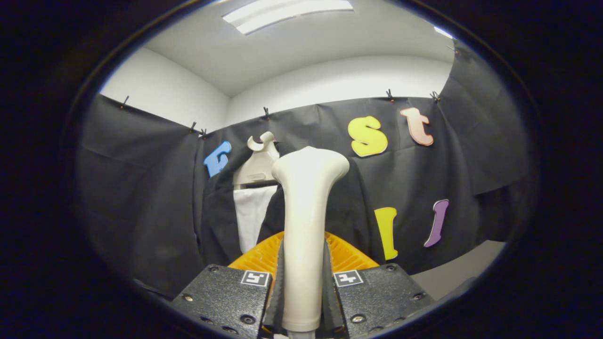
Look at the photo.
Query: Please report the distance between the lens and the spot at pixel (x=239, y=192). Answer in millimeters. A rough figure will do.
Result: It's 313 mm away.
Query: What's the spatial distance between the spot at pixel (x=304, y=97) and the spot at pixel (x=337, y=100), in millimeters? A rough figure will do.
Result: approx 491 mm
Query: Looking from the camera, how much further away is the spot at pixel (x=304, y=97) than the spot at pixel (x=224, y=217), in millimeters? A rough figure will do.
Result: The spot at pixel (x=304, y=97) is 943 mm farther back.
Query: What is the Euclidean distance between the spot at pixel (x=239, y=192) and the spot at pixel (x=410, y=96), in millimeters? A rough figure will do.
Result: Around 1263 mm, point to point.
